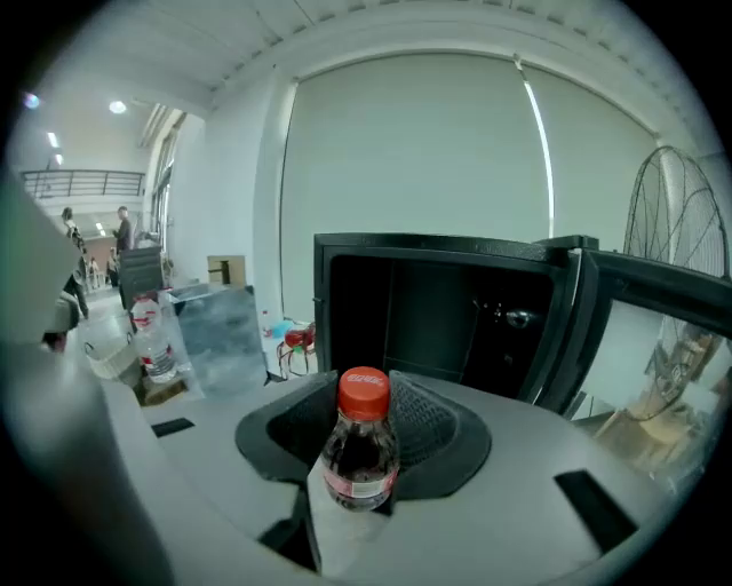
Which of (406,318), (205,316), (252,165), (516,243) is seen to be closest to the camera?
(516,243)

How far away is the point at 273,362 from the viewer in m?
1.144

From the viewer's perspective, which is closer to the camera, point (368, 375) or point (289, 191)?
point (368, 375)

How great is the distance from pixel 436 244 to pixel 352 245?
0.118m

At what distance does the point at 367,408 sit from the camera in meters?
0.093

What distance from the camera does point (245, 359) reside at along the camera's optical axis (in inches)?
39.11

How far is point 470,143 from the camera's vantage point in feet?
2.264

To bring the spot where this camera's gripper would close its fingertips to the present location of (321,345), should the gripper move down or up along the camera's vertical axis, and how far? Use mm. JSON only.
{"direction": "down", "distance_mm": 51}

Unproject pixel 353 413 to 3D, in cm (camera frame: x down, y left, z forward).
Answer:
(7.7, 0.7, 9.4)

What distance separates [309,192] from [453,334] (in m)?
1.161

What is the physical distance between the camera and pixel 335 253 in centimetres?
26.6

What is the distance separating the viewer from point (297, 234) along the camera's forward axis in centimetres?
113.2

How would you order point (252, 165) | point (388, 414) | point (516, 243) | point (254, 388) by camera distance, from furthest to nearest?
point (254, 388) > point (252, 165) > point (516, 243) > point (388, 414)

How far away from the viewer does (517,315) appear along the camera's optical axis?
206 millimetres

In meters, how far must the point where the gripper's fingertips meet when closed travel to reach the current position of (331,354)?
0.218

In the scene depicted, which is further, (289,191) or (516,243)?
(289,191)

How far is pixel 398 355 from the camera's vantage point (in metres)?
0.586

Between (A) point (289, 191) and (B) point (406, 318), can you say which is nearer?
(B) point (406, 318)

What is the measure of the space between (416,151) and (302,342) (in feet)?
4.365

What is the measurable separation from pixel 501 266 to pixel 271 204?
1359 mm

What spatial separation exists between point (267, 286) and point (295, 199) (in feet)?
2.131

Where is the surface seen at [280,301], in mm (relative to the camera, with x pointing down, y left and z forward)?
(94, 660, 1277)

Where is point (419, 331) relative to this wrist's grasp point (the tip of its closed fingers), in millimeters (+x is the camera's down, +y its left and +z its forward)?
(84, -185, 441)

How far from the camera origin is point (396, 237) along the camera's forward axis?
224 millimetres

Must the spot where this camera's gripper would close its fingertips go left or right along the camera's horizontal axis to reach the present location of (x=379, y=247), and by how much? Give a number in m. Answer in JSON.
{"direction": "right", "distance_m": 0.027}

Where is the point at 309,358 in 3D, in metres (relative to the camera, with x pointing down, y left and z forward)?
(0.439, 0.353, 1.028)

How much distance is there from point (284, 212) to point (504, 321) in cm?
136.3
